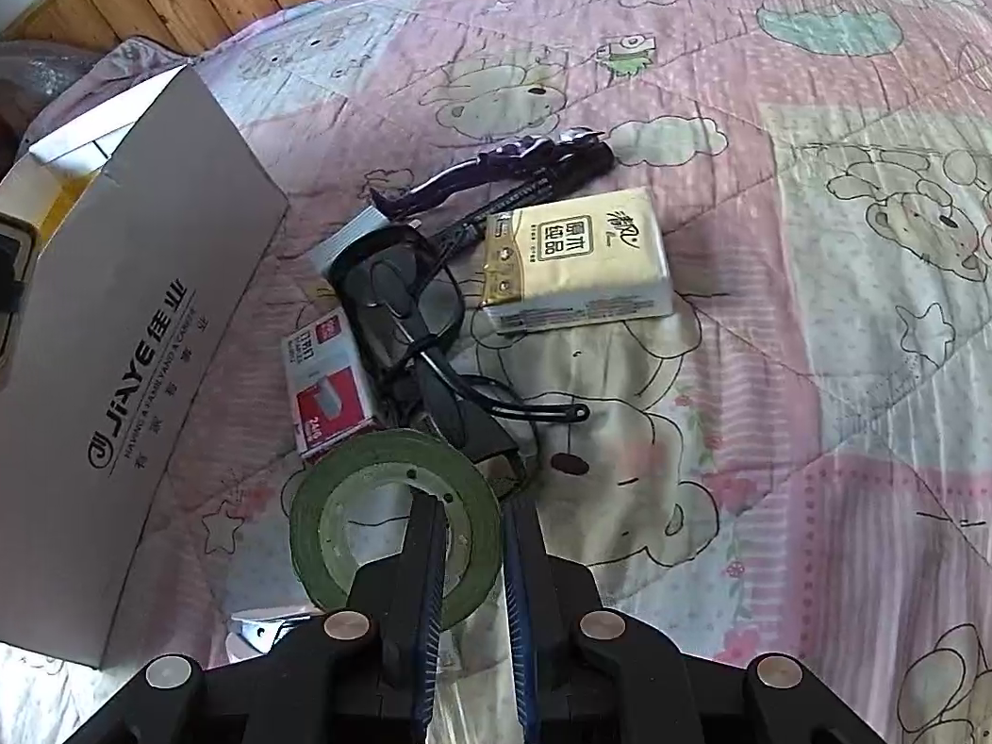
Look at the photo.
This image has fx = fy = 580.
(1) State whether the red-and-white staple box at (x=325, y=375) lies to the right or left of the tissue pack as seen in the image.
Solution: Left.
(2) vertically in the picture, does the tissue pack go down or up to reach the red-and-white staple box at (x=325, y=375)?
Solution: Down.
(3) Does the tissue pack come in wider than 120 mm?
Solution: Nope.
